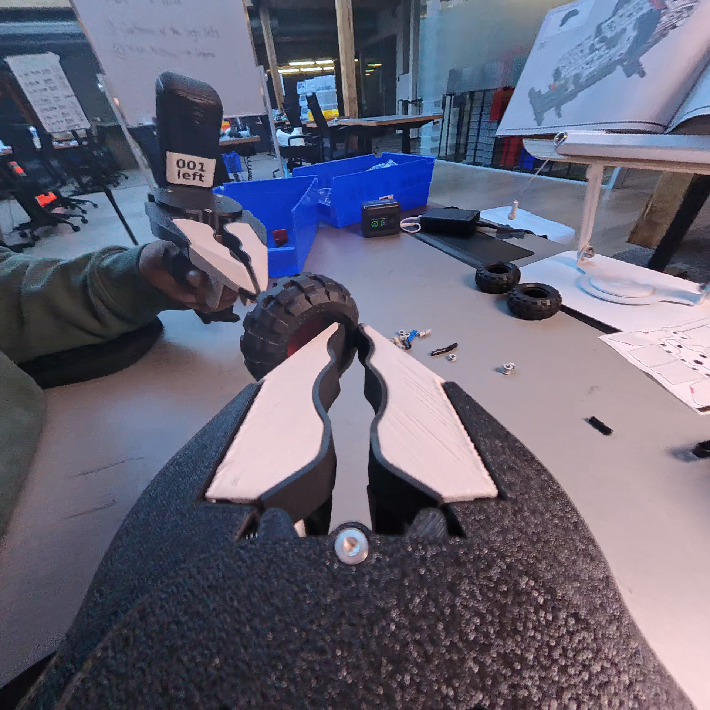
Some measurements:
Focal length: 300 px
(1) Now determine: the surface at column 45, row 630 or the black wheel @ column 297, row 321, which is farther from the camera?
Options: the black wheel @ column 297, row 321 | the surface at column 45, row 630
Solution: the surface at column 45, row 630
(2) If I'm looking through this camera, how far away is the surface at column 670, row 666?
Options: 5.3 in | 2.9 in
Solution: 5.3 in
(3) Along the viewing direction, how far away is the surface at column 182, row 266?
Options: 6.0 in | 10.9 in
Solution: 10.9 in
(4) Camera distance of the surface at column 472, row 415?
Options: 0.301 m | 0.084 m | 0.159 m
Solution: 0.084 m
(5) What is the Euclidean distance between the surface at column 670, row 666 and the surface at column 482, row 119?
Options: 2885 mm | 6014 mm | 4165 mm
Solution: 6014 mm
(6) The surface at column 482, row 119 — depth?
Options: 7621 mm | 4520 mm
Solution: 4520 mm
